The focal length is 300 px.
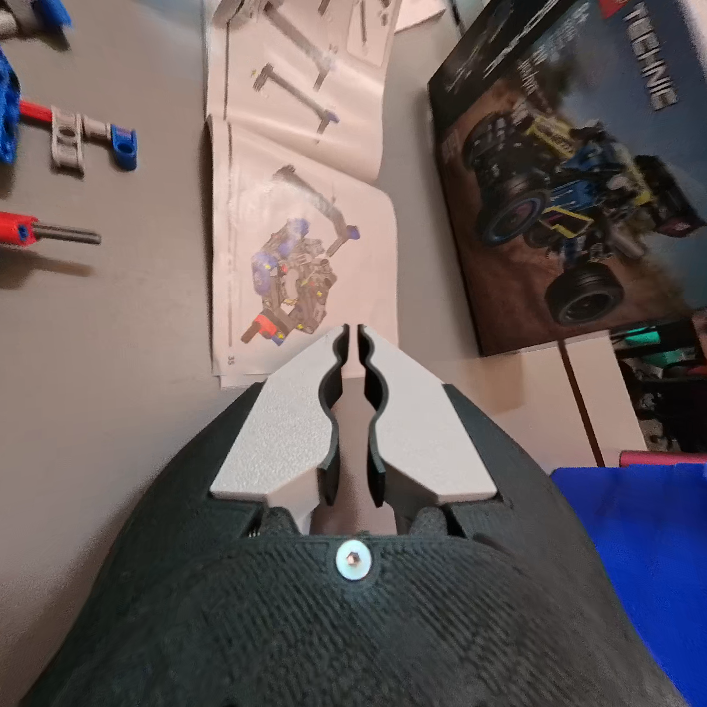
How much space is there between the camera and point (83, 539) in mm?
94

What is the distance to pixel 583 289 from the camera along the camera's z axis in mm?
177

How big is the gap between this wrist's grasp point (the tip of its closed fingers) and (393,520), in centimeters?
10.7

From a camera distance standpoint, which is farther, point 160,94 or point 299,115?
point 299,115

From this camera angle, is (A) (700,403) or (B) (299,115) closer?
(B) (299,115)

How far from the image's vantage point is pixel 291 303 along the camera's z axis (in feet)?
0.496

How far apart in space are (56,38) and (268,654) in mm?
211

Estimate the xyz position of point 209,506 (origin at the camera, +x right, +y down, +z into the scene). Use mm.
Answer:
(-30, 32, 61)

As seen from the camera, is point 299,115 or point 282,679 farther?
point 299,115

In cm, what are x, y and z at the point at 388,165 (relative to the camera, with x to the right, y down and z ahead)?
(2.6, -14.0, 22.1)

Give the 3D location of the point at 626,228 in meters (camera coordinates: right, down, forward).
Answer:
(0.148, -0.067, 0.161)

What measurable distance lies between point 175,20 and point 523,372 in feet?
1.077

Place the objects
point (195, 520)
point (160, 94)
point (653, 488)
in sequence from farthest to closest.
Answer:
point (653, 488) → point (160, 94) → point (195, 520)

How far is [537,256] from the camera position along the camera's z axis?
197mm

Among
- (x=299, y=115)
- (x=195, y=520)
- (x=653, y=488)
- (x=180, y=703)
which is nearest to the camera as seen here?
(x=180, y=703)

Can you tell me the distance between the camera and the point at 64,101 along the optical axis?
0.115 meters

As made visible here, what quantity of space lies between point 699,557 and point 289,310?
22.2 centimetres

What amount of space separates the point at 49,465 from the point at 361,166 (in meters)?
0.215

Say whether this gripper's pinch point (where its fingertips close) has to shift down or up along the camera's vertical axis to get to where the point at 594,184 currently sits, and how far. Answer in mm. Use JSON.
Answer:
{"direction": "up", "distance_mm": 83}

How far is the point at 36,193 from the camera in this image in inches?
4.14

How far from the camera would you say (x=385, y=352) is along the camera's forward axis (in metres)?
0.109

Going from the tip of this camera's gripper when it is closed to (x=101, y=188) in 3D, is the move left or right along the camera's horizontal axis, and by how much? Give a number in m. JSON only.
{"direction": "left", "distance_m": 0.099}

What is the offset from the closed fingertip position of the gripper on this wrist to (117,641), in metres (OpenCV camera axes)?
(-0.033, 0.054, -0.112)

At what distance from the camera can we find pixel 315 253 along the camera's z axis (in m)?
0.162

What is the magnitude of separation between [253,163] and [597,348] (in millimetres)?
450

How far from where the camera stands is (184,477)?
0.066m

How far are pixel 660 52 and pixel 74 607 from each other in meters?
0.332
